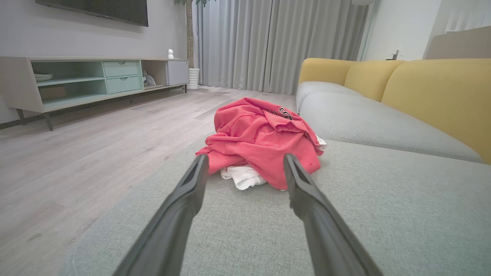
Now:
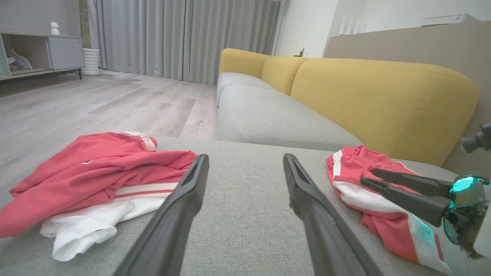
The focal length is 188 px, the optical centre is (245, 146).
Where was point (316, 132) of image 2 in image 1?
[417, 138]
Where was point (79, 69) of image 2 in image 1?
[185, 84]
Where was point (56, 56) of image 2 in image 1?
[171, 75]
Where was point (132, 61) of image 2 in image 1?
[222, 77]
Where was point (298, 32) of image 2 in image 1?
[391, 34]
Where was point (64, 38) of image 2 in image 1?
[177, 61]
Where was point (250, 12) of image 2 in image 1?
[333, 20]
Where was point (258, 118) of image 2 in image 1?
[349, 121]
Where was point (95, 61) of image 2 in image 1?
[196, 78]
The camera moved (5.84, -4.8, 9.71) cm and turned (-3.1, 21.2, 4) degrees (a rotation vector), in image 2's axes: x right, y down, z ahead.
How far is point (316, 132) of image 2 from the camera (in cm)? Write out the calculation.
In image 1: (417, 138)
Lens distortion: too large to triangulate
Depth: about 71.8 cm
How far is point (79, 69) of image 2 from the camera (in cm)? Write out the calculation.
In image 1: (185, 84)
Lens distortion: too large to triangulate
Depth: about 221.6 cm
